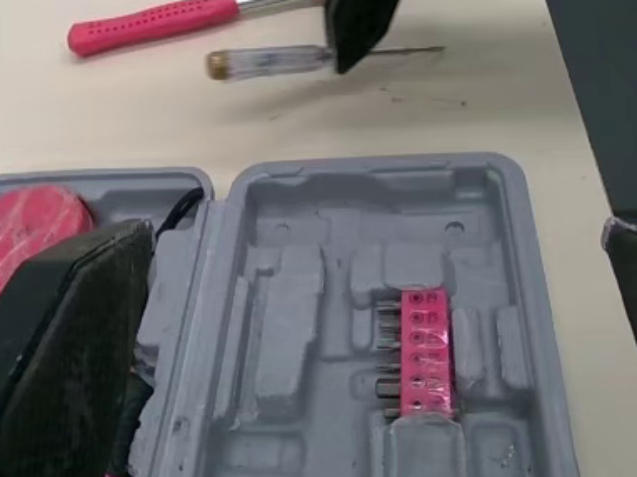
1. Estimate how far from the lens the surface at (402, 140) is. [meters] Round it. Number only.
0.30
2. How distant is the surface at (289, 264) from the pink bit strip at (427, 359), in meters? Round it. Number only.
0.06
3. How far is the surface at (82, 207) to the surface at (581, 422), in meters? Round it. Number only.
0.21
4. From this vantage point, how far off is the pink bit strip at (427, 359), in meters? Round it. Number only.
0.22
